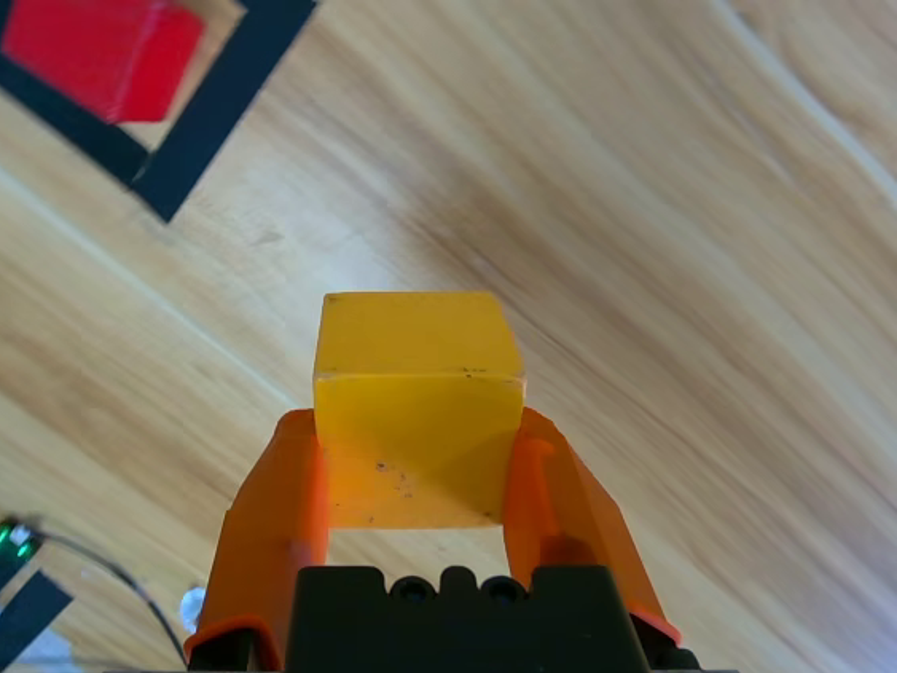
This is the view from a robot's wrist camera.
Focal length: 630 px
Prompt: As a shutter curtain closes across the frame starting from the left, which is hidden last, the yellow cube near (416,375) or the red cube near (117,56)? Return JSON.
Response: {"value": "the yellow cube"}

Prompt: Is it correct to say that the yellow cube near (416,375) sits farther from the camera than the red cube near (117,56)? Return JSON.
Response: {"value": "no"}

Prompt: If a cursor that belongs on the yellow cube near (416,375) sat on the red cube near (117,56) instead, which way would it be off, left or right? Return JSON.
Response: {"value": "left"}

